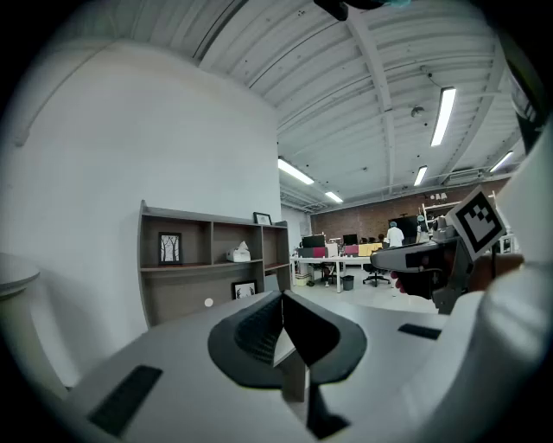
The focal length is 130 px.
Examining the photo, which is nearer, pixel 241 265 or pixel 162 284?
pixel 162 284

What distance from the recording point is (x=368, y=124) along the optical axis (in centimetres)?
155.0

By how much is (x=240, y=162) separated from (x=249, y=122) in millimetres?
496

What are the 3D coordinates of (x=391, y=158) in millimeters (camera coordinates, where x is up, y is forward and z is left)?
(1369, 2060, -2415)

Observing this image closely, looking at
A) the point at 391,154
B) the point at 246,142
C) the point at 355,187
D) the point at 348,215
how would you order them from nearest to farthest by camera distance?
the point at 246,142 < the point at 391,154 < the point at 355,187 < the point at 348,215

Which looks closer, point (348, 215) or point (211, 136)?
point (211, 136)

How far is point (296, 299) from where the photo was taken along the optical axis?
0.296ft

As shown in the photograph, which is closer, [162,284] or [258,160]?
[162,284]

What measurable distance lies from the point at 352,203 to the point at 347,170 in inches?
88.31

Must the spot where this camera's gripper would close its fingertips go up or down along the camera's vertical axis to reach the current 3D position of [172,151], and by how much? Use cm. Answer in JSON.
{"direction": "up", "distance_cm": 45.7}

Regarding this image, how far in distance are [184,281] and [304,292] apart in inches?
105.69

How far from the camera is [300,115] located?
1560 millimetres

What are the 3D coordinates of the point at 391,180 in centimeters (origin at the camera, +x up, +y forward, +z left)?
(123.0, 291.2, -325.7)

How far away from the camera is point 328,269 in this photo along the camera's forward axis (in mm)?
2952

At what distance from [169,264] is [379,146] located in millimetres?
3432

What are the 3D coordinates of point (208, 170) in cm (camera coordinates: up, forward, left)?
(33.1, 72.0, 42.4)

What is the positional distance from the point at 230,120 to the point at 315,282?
3.69m

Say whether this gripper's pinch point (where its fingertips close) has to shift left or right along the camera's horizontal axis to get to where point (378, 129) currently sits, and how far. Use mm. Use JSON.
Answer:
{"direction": "right", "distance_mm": 1724}

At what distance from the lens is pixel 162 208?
519 millimetres

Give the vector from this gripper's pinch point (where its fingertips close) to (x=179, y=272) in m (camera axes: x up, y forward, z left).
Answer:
(-0.188, 0.416, 0.486)

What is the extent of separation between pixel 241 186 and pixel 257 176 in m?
0.19

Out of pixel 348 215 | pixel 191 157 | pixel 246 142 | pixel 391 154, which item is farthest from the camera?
pixel 348 215

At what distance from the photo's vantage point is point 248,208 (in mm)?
903

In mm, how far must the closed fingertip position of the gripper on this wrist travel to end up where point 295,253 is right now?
3406

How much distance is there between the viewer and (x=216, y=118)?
78.0 centimetres

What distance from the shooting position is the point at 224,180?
0.79 meters

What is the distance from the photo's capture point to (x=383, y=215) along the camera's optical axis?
13.234 feet
